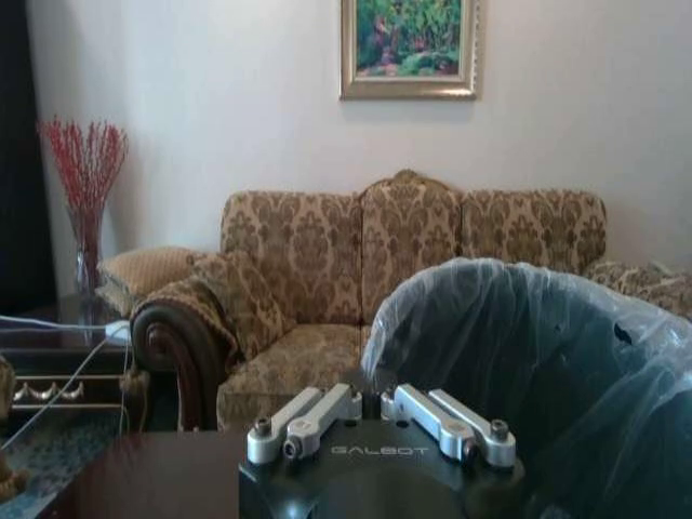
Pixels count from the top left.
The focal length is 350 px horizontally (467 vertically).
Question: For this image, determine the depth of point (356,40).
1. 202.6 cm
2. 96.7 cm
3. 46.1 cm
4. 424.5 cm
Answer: 1. 202.6 cm

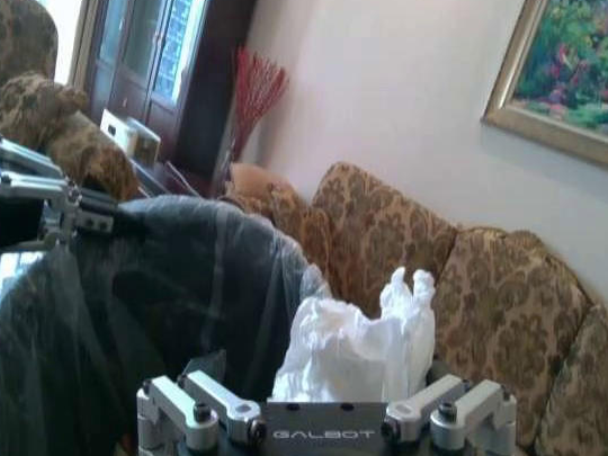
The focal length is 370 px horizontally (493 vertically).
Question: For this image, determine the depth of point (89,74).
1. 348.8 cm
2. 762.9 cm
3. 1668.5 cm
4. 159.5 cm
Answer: 1. 348.8 cm

